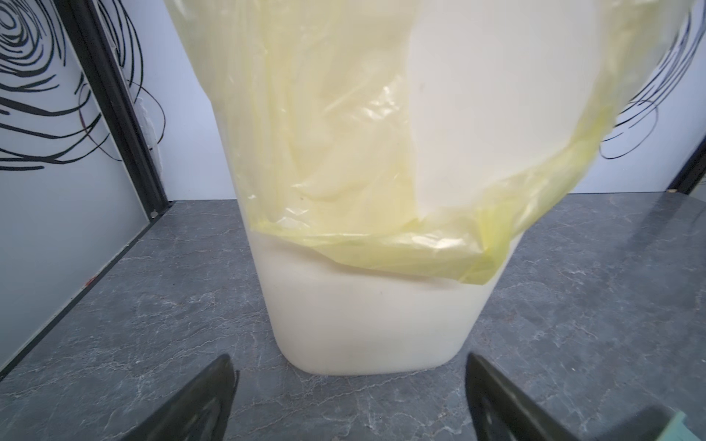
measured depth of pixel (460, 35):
7.4 centimetres
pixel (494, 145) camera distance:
8.9 centimetres
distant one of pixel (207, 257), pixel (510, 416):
pixel (207, 257)
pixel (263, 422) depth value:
18.6 centimetres
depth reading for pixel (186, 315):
26.1 centimetres
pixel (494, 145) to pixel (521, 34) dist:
3.1 centimetres
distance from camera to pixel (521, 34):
7.5 centimetres
